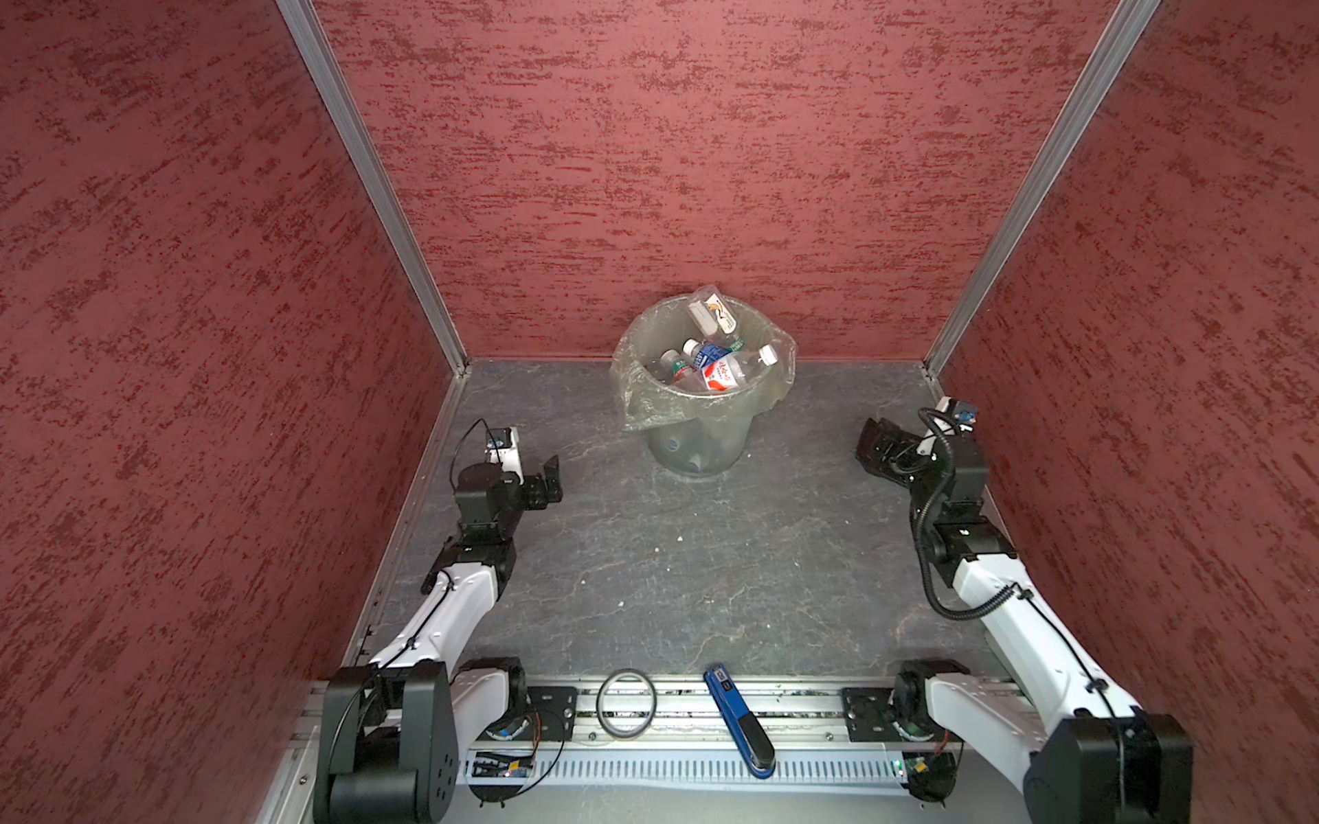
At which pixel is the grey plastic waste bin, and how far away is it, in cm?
(697, 435), 91.6 cm
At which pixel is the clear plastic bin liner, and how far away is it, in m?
(645, 397), 0.820 m
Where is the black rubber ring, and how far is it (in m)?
(604, 687), 0.772 m
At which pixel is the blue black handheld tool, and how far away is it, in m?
(753, 736), 0.725 m
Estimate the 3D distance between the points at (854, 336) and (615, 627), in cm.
84.8
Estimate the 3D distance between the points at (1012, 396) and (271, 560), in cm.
129.5
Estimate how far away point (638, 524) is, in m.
0.965
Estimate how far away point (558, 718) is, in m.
0.749
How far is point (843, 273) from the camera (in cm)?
106.5
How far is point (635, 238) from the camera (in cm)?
99.7
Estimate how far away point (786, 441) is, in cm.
109.9
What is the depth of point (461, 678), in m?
0.625
